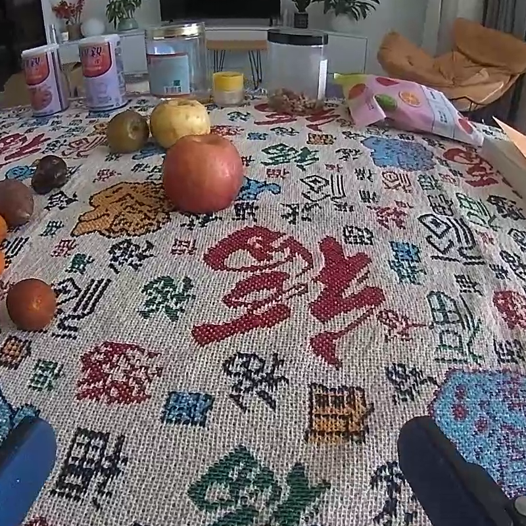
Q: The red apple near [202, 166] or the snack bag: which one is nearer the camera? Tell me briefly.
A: the red apple
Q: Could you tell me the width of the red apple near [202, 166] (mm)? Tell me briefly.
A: Roughly 61 mm.
